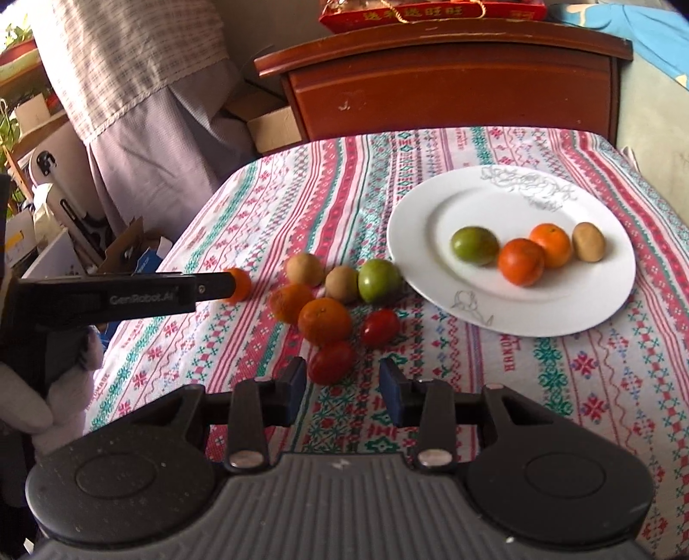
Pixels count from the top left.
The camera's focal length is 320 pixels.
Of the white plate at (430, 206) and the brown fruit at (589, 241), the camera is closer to the brown fruit.
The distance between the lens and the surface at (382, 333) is 0.19 m.
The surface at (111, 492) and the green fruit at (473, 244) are 0.22 m apart.
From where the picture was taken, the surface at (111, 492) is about 0.04 m away.
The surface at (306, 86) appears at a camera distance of 0.36 m.
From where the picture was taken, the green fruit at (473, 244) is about 0.20 m away.
